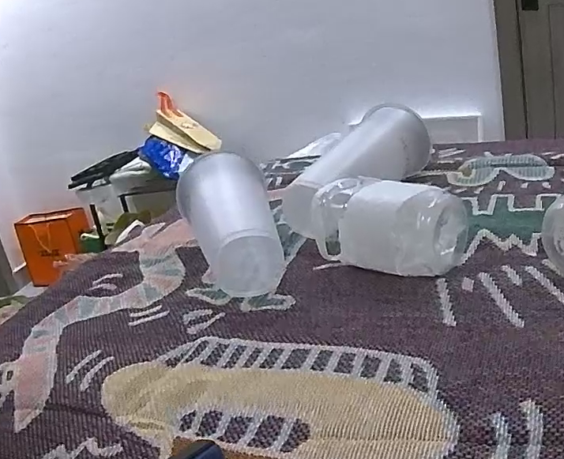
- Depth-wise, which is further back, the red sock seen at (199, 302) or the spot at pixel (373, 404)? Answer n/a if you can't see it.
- n/a
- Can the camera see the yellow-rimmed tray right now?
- nope
- Let me know the depth of the spot at pixel (462, 86).
- around 72.6 in
- Do you have the frosted cup in sight?
- yep
